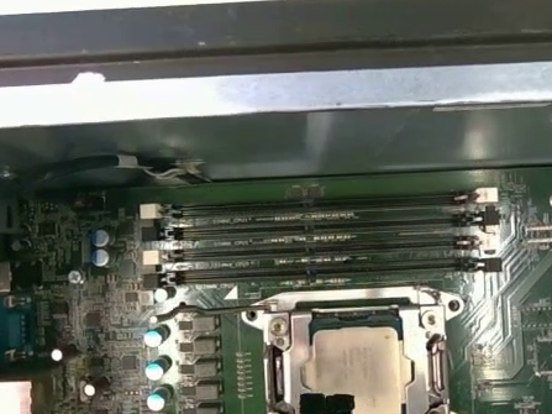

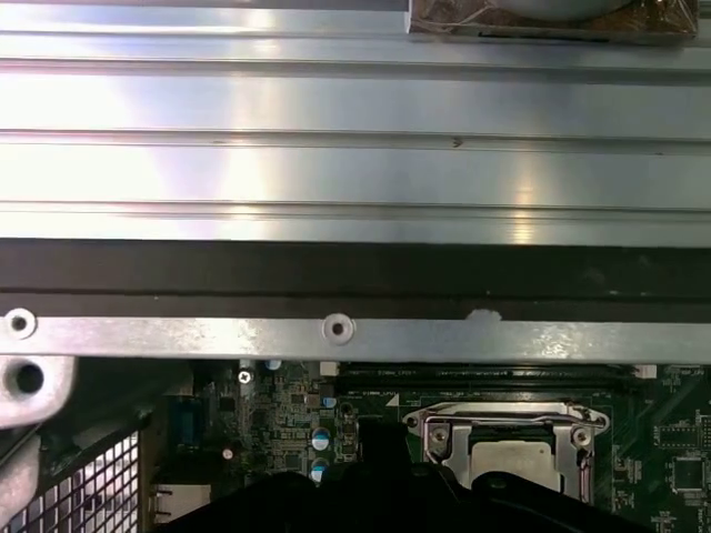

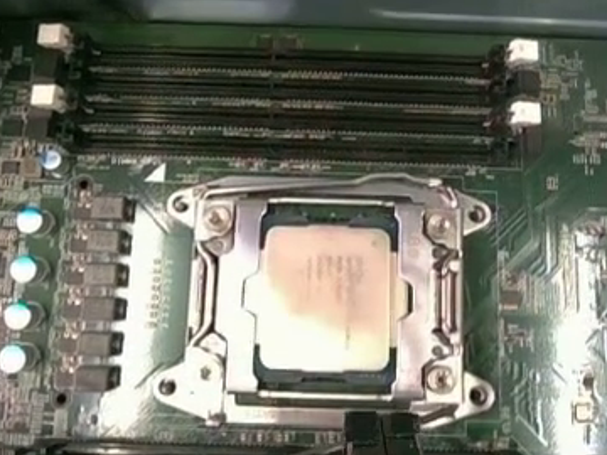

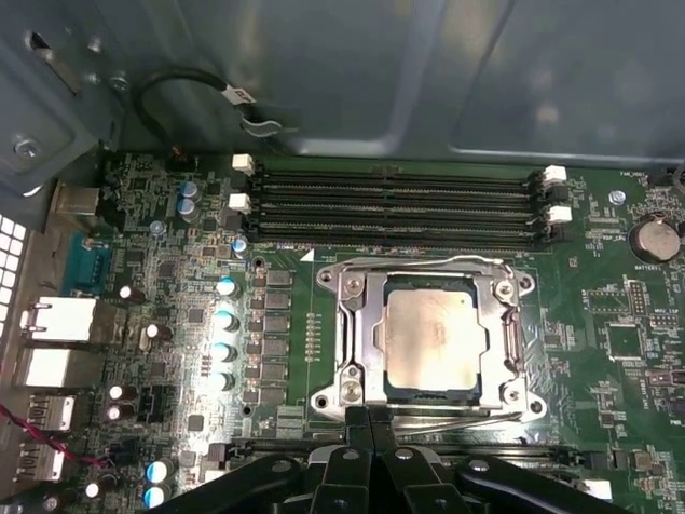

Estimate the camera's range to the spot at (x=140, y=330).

7.5 inches

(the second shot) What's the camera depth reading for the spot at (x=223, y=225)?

9.8 inches

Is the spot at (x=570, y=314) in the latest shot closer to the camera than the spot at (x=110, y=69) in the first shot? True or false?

false

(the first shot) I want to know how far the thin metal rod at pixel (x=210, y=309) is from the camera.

8.8 inches

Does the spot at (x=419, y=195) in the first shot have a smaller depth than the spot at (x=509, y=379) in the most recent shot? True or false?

false

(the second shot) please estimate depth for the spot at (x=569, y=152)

9.8 inches

